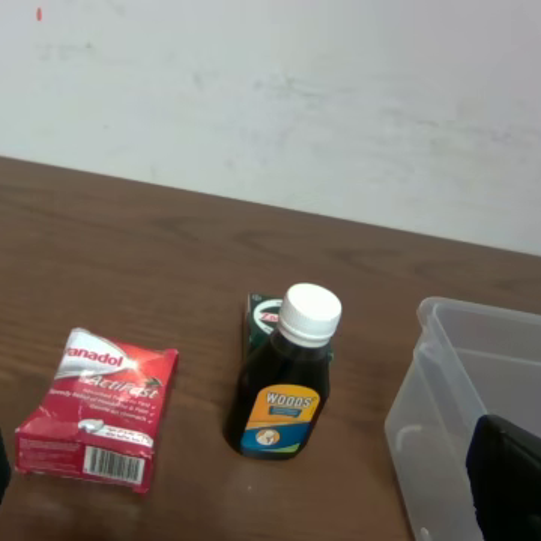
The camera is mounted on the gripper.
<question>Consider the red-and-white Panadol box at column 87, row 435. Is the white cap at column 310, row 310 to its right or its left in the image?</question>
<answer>right</answer>
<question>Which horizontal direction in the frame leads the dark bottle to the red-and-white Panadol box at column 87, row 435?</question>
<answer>left</answer>
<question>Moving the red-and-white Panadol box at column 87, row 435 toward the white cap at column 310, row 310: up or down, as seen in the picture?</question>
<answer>up</answer>
